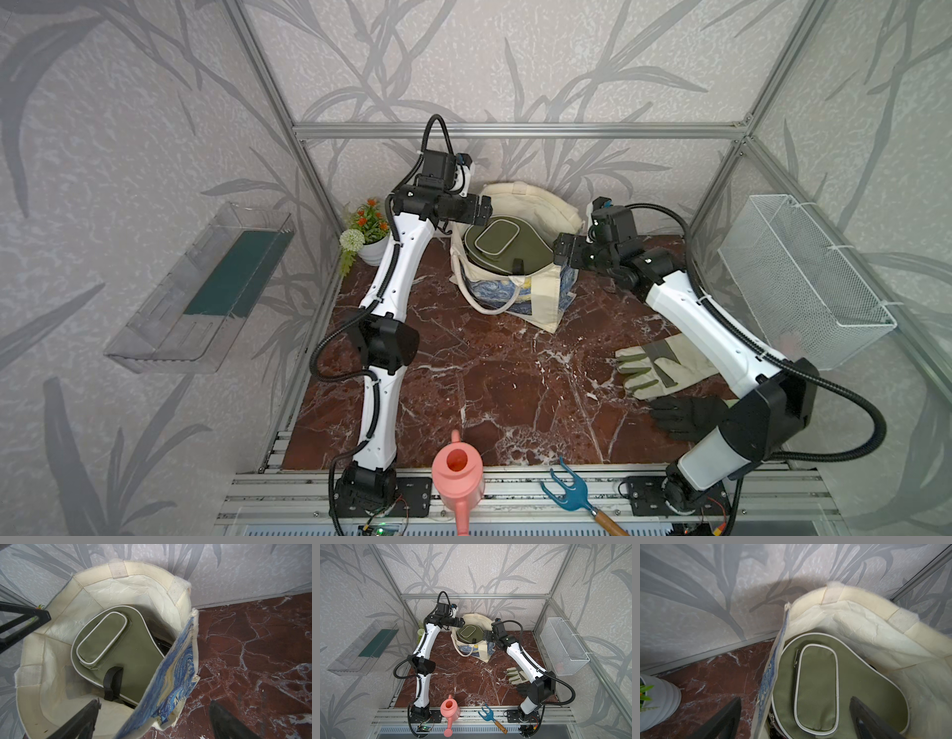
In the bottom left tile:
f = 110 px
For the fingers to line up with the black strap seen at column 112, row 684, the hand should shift 3 in left.
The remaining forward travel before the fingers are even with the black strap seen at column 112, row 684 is 4 in.
